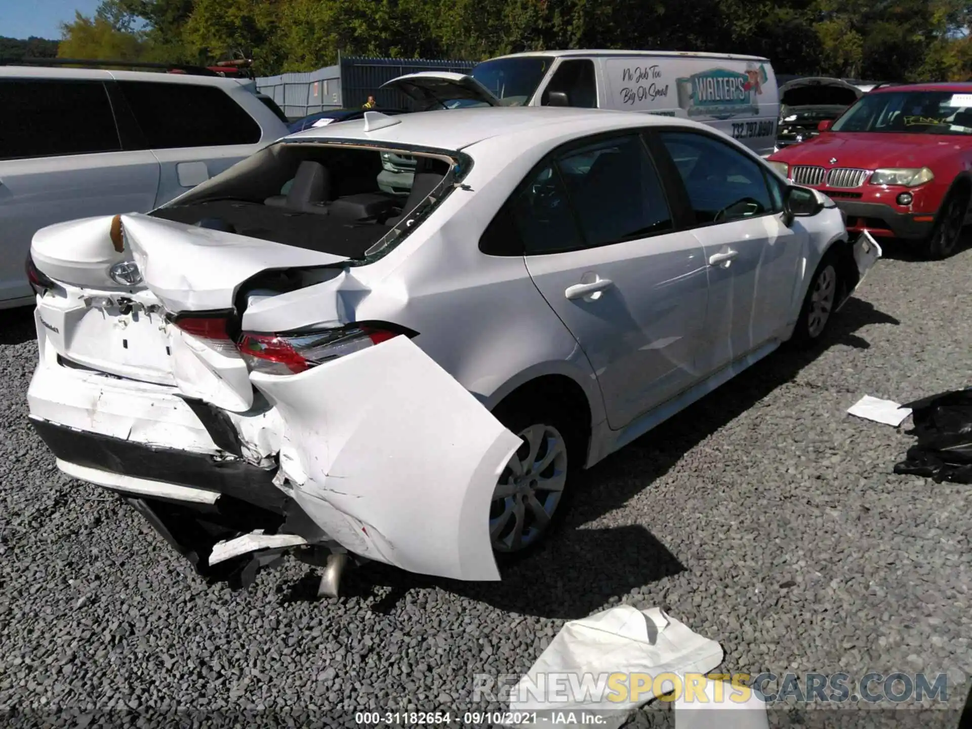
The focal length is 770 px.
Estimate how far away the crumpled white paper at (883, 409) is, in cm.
413.3
